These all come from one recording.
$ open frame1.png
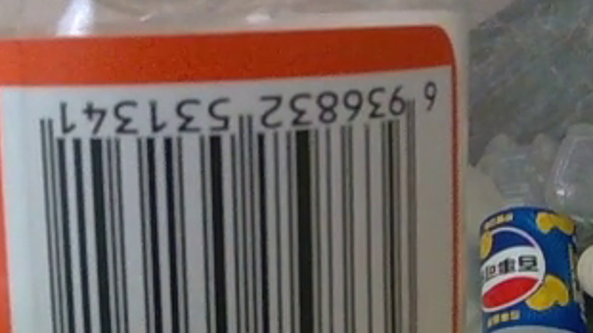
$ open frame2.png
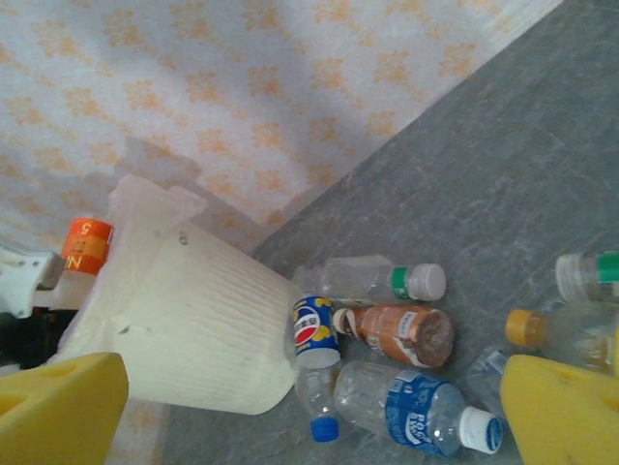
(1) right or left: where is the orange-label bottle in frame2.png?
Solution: right
